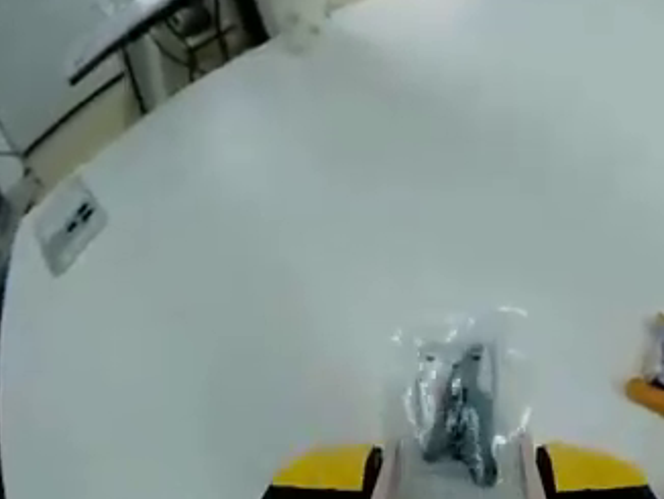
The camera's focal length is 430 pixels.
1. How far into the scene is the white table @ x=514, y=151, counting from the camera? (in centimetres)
23.0 cm.
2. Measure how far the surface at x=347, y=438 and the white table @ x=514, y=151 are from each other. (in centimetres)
18.1 cm.
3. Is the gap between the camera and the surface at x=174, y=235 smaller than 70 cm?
Yes.
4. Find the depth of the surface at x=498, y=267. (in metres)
0.186 m.
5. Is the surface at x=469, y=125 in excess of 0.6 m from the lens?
No.
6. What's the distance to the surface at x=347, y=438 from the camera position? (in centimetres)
16.0 cm.
